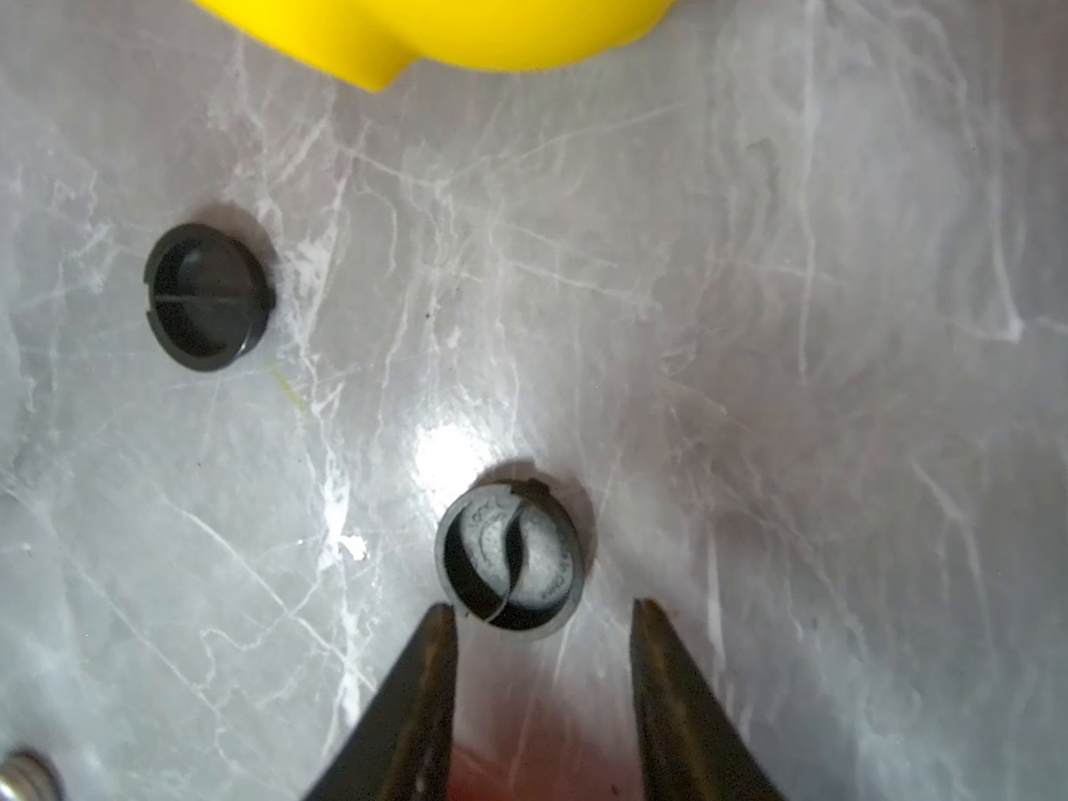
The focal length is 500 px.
need width of the black plug
[A] 0.04 m
[B] 0.06 m
Answer: [A]
How far does the black plug lie from the point of view of this shot?
[A] 0.17 m
[B] 0.25 m
[C] 0.09 m
[D] 0.12 m
Answer: [D]
